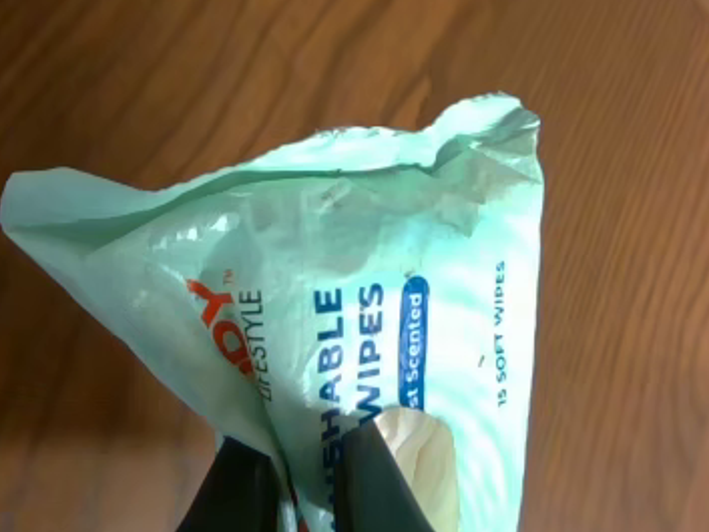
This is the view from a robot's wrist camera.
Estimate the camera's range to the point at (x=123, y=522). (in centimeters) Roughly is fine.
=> Looks like 18 centimeters.
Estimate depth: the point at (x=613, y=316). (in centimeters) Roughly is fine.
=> I'd say 29 centimeters.
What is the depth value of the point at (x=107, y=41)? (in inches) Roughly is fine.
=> About 8 inches.
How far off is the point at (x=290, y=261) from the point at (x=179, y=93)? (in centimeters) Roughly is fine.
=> ~14 centimeters
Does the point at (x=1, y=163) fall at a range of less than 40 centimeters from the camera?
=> Yes
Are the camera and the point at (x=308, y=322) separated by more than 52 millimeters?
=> Yes
